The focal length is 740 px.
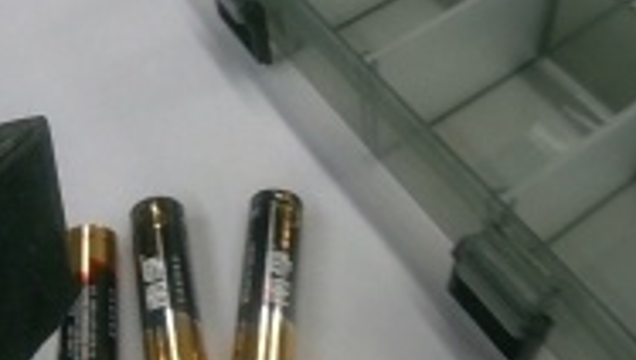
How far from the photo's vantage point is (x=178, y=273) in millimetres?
186

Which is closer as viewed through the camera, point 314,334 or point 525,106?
point 314,334

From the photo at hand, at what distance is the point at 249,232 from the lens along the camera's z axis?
0.19m

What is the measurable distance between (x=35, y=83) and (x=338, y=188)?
0.346ft

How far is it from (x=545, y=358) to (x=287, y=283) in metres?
0.06

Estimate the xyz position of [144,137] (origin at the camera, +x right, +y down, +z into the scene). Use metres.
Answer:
(-0.051, -0.013, 0.222)

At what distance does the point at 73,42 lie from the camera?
0.25m

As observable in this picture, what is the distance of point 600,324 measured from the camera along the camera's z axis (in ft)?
0.45

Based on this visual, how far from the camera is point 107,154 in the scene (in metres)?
0.22

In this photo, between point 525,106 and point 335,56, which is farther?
point 525,106

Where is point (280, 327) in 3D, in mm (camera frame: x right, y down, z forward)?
(-8, 35, 176)

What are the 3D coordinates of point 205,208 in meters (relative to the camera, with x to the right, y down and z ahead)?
(-0.030, 0.008, 0.206)

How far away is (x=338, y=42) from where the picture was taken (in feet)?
0.59

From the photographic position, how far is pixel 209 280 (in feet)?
0.64

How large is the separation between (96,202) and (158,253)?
34mm

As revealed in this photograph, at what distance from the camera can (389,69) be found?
0.18m

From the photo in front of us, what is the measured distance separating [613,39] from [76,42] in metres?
0.17

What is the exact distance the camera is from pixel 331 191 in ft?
0.67

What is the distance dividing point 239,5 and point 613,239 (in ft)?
0.40

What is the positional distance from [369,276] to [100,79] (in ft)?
0.36
